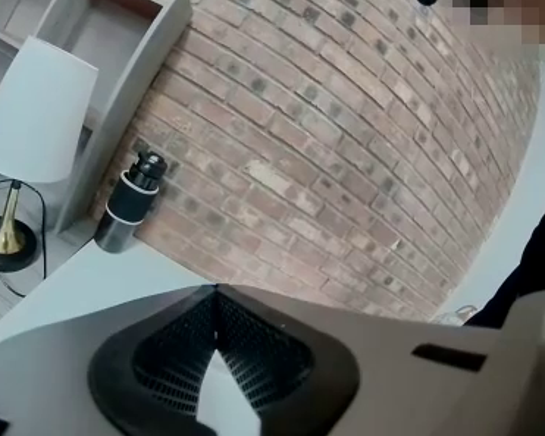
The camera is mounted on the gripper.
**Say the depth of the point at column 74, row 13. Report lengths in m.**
0.233 metres

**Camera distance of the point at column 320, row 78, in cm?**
49.2 centimetres

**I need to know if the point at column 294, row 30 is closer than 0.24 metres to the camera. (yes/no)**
No

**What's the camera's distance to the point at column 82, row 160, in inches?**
12.5 inches

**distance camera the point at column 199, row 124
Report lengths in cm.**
47.2 centimetres

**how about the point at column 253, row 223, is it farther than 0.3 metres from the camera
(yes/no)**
Yes

